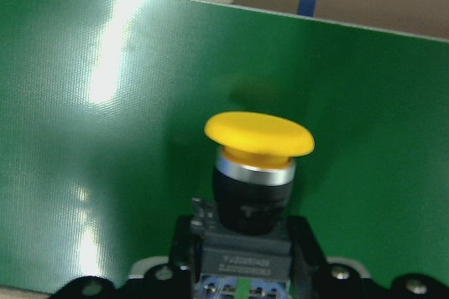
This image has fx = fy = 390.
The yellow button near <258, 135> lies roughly 4.9 centimetres from the fingertips.
